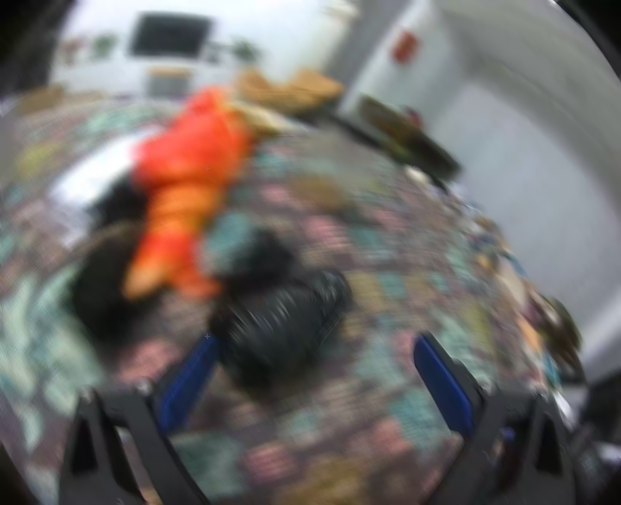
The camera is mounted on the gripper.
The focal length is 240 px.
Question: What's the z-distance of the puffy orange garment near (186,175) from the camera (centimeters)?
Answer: 16.2

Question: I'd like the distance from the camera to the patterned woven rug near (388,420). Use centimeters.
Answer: 14.9

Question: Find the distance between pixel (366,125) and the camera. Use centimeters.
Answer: 205.8

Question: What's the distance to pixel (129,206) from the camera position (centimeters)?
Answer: 12.9

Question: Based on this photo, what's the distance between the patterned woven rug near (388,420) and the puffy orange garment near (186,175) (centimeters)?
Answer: 24.7

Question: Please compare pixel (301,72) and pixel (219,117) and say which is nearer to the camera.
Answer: pixel (219,117)

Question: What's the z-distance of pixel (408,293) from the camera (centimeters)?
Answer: 26.7

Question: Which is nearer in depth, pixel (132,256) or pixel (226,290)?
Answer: pixel (132,256)

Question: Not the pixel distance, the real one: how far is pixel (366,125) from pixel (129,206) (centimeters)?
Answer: 245.4

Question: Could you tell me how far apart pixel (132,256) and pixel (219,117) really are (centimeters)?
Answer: 15.9

